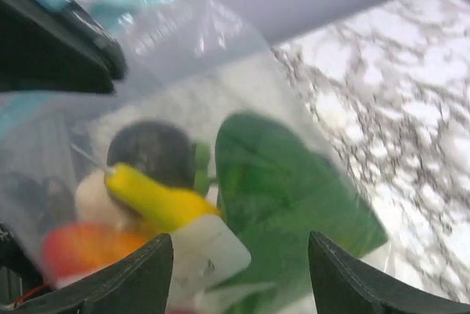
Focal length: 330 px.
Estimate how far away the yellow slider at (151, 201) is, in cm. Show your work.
Physical span ≈ 4.3 cm
Edges: (105, 183), (195, 219)
Span in the image = sqrt((195 - 105)^2 + (219 - 183)^2) = 97 px
Depth = focal length * physical span / span in the image = 330 * 4.3 / 97 = 14.6 cm
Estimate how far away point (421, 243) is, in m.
0.360
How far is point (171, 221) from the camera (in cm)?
15.6
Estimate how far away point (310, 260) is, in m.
0.140
